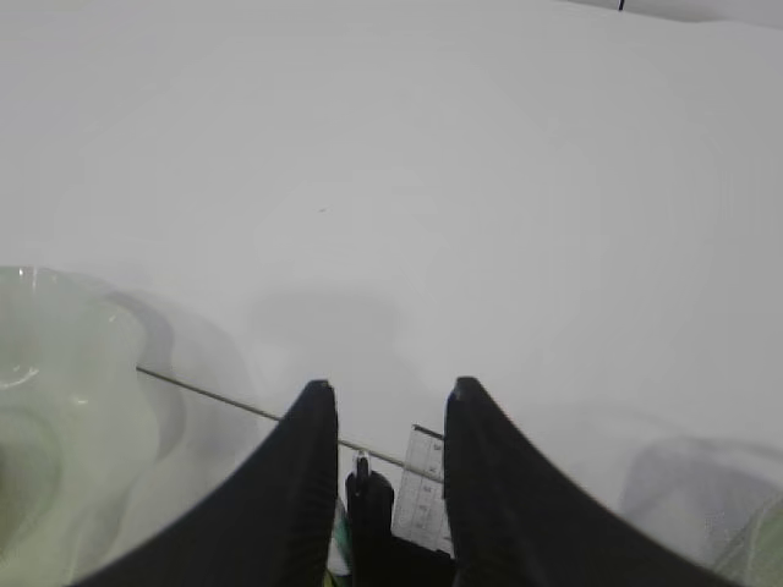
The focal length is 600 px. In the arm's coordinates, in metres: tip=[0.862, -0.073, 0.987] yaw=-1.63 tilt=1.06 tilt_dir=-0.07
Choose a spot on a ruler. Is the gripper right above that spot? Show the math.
Ruler: at (420, 522)
Where the gripper would land: (380, 518)
Gap right in the image ~ 0.014 m
Gap up in the image ~ 0.001 m
Image right, in the arm's axes = (cos(yaw), sin(yaw)) = (cos(-1.63), sin(-1.63)) = (-0.059, -0.998)
Image up, in the arm's axes = (-sin(yaw), cos(yaw)) = (0.998, -0.059)
Move = gap right * image right + gap up * image up = 0.014 * (-0.059, -0.998) + 0.001 * (0.998, -0.059) = (0.000, -0.014) m
New position = tip + move = (0.862, -0.073) + (0.000, -0.014) = (0.862, -0.087) m
Distance to move = sqrt(0.000**2 + (-0.014)**2) = 0.014 m
Lined up (within 0.02 m)? 0.014 < 0.02, so yes
